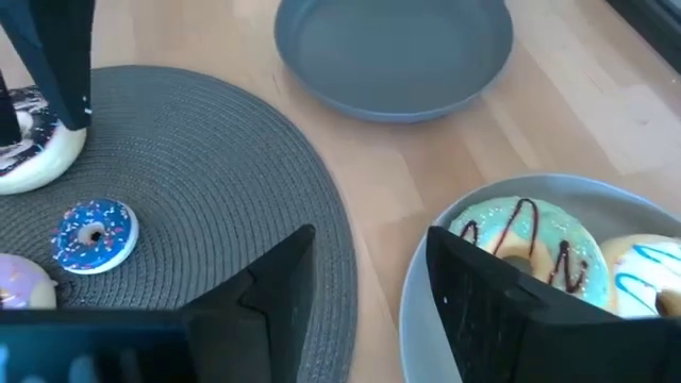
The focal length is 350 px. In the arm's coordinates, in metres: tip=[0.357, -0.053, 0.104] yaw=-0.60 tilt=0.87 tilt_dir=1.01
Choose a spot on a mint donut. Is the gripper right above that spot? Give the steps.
Mint donut: at (522, 252)
Spot straight below the gripper: (368, 312)
Gap right in the image ~ 0.084 m
Gap up in the image ~ 0.025 m
Image right, in the arm's axes = (cos(yaw), sin(yaw)) = (cos(-0.60), sin(-0.60)) = (0.825, -0.565)
Image up, in the arm's axes = (-sin(yaw), cos(yaw)) = (0.565, 0.825)
Move = gap right * image right + gap up * image up = 0.084 * (0.825, -0.565) + 0.025 * (0.565, 0.825) = (0.083, -0.027) m
Target = tip + move = (0.357, -0.053) + (0.083, -0.027) = (0.440, -0.080) m
Length of the move = sqrt(0.083**2 + (-0.027)**2) = 0.087 m
Lined up (within 0.02 m)? 0.087 >= 0.02, so no
